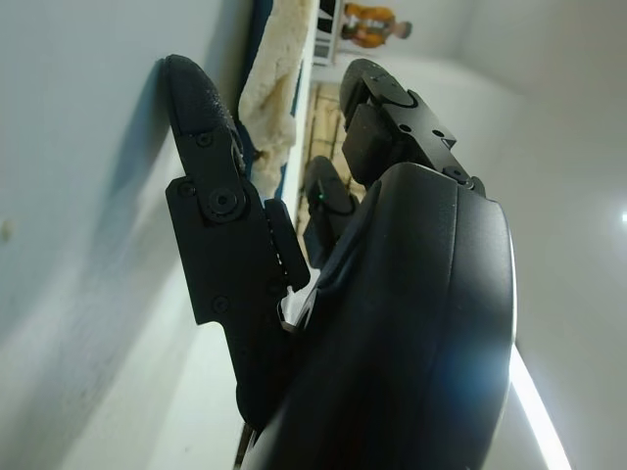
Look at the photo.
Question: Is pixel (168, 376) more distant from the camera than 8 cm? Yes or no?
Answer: yes

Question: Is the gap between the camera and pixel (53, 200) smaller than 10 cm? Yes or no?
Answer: yes

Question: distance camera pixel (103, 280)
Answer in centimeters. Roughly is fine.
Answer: It's about 8 cm away.

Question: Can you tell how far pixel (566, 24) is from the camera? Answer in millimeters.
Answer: Roughly 2935 mm.

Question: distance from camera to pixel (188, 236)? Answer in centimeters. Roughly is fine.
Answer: Approximately 8 cm.

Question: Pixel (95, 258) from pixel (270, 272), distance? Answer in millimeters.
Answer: Around 47 mm, point to point.

